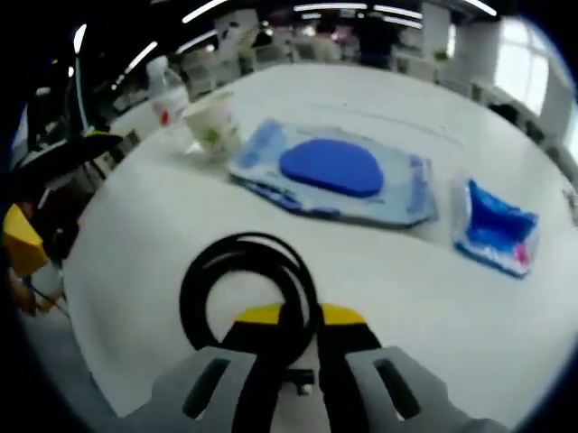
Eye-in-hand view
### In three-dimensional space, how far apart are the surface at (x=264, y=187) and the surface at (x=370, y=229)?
10.8 cm

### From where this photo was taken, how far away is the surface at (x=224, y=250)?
14.7 cm

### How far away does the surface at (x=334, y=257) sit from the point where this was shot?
14.3 cm

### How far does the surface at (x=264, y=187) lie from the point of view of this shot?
18.7 cm

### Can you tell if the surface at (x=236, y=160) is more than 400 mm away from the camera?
No

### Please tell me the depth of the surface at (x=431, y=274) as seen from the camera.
12.2 cm

